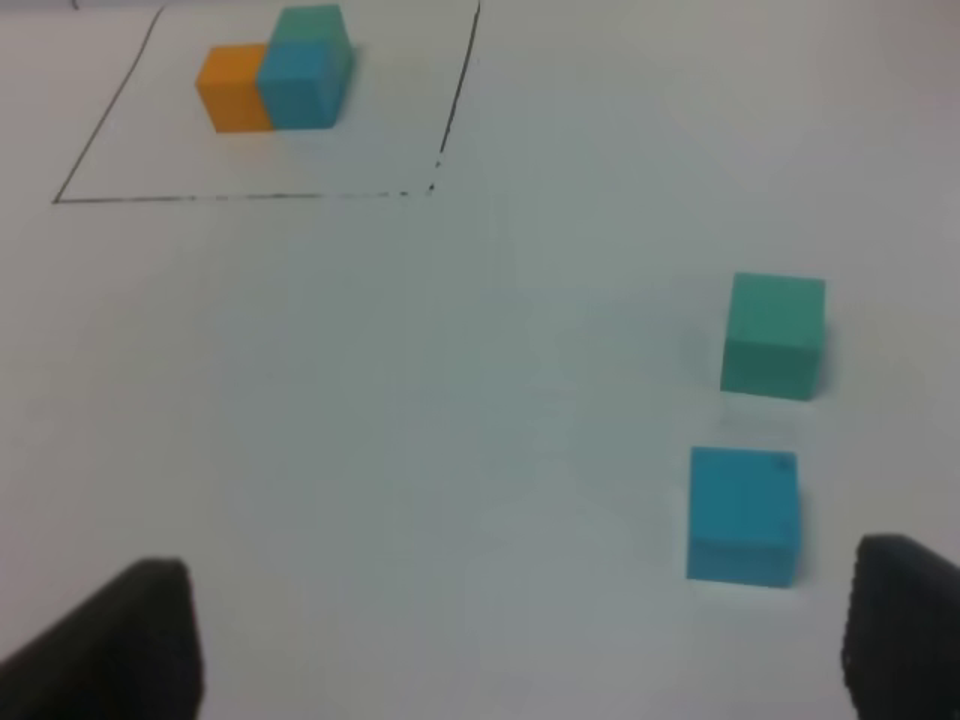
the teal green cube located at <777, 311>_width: 3.9 cm
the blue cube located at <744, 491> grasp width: 3.9 cm
